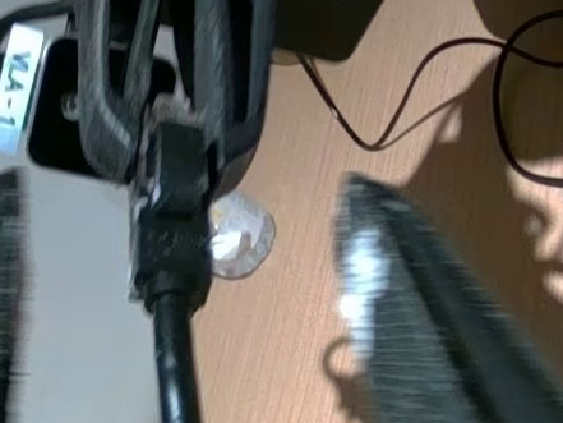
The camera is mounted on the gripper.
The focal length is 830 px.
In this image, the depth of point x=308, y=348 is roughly 60.9cm.
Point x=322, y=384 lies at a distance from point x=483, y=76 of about 24.8cm.
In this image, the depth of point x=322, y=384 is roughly 58.2cm.
